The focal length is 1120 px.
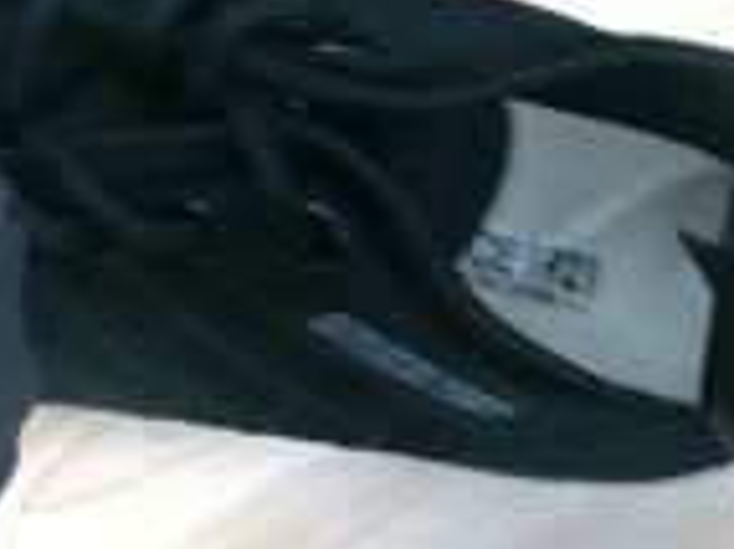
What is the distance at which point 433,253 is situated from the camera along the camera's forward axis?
20.7 centimetres

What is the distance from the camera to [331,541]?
9.90 inches

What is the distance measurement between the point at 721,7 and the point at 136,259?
0.511ft

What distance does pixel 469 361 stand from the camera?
21.7cm

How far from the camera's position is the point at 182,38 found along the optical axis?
197 mm

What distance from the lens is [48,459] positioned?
0.237 meters

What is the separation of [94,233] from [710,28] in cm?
15.7

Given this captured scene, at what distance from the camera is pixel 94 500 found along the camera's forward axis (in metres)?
0.239

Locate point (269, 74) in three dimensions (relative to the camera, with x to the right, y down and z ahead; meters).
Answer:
(-0.018, -0.036, 0.197)

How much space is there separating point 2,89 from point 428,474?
127 mm

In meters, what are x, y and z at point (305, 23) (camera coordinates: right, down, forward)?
(-0.011, -0.045, 0.198)

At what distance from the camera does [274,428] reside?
22.4 cm

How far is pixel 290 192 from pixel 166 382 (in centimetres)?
4.5

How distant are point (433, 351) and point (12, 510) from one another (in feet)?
0.321

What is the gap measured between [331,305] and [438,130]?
0.125ft

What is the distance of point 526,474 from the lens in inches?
9.58

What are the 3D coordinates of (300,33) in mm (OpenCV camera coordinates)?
(-12, -43, 198)

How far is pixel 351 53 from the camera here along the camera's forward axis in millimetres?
198
